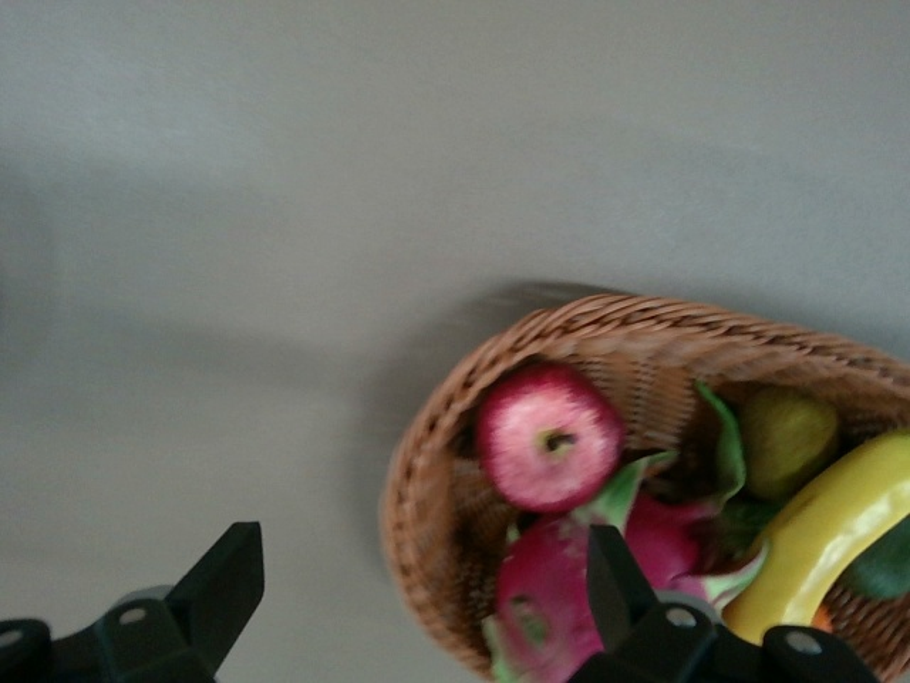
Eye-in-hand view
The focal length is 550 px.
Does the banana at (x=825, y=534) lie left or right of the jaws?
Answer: Going by the photo, right.
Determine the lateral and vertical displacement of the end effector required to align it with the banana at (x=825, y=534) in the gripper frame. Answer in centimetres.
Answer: To line the gripper up with the banana at (x=825, y=534) in its own frame, it should move 19.5 cm to the right and 4.2 cm down.
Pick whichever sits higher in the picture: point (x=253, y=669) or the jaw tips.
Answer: In the picture, the jaw tips appear higher than point (x=253, y=669).
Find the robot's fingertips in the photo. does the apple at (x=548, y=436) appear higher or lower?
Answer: The apple at (x=548, y=436) is higher in the photo.
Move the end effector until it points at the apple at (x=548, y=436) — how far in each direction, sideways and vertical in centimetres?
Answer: It needs 5.1 cm to the right and 1.4 cm up.
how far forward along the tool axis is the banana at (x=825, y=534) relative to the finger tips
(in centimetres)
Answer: 10.9 cm along the approach axis.
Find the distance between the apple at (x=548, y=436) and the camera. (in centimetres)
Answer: I'd say 25.3 cm.
